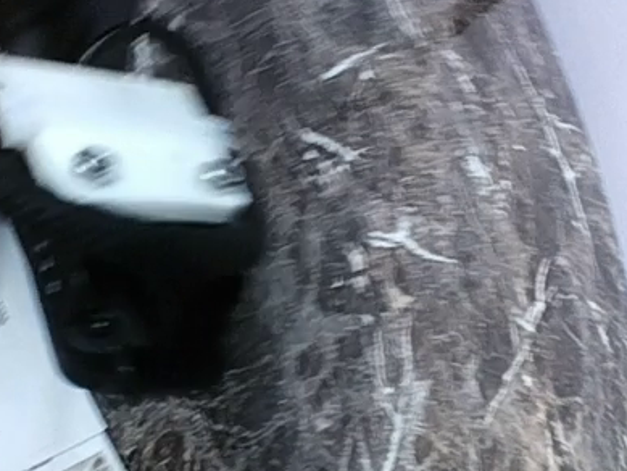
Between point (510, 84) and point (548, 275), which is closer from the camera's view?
point (548, 275)

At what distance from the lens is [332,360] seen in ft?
0.887

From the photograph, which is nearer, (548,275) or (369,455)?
(369,455)

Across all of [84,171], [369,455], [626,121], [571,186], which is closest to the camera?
[84,171]

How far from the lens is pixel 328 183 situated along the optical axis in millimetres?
315

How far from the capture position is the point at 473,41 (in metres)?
0.504

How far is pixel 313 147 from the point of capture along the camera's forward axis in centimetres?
31.9

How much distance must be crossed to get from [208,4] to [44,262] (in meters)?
0.280

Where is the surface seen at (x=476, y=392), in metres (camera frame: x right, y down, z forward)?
(0.102, 0.095, 0.322)

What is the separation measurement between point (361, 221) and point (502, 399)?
0.486 ft

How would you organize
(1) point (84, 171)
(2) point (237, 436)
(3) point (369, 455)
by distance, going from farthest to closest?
(3) point (369, 455)
(2) point (237, 436)
(1) point (84, 171)

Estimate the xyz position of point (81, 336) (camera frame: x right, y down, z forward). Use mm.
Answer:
(-34, 15, 75)

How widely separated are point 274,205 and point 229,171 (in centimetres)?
18.1

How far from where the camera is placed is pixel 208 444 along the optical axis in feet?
0.715

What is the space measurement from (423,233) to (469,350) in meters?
0.079

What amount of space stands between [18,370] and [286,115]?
0.207m

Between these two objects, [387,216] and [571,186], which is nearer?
[387,216]

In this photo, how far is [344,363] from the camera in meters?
0.274

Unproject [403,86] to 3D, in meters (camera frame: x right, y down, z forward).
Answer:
(0.068, -0.110, 0.398)

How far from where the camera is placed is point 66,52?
12.9 cm

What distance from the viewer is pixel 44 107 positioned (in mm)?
94

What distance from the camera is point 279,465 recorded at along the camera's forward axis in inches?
9.15

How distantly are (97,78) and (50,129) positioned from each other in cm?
2.6
